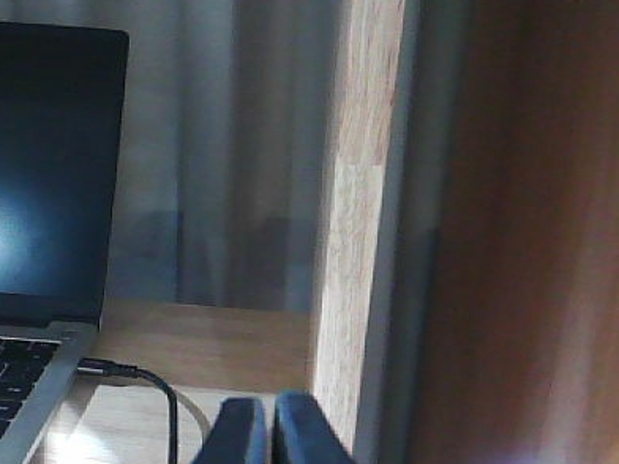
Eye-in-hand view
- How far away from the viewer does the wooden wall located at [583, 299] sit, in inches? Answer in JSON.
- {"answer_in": 17}
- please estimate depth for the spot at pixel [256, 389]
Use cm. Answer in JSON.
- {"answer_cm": 51}
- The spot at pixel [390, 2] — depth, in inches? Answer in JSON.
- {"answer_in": 10}
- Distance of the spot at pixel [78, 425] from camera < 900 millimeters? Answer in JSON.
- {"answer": true}
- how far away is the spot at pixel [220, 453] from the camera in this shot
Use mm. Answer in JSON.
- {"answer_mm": 94}
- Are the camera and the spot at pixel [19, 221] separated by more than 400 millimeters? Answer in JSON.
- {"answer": true}
